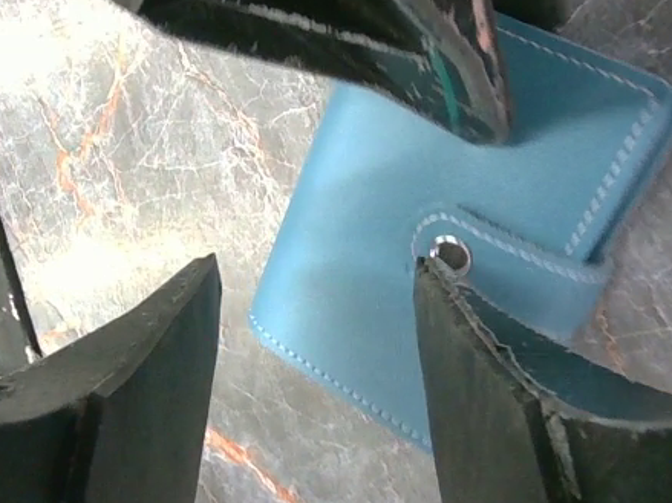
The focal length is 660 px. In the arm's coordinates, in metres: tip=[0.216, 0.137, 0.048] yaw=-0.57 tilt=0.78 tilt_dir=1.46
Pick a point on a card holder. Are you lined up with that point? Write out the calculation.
Card holder: pixel (409, 193)
Where the gripper would land, going straight down: (346, 249)
Error right in the image ≈ 0.015 m
Error up in the image ≈ 0.016 m
Image right, in the arm's axes = (cos(yaw), sin(yaw)) = (cos(-0.57), sin(-0.57)) = (0.842, -0.540)
Image up, in the arm's axes = (-sin(yaw), cos(yaw)) = (0.540, 0.842)
Move = error right × image right + error up × image up = 0.015 × (0.842, -0.540) + 0.016 × (0.540, 0.842) = (0.021, 0.005) m
New position = tip + move = (0.216, 0.137) + (0.021, 0.005) = (0.237, 0.142) m
Length of the move = √(0.021² + 0.005²) = 0.022 m
Lined up (within 0.02 m)? 0.022 ≥ 0.02, so no
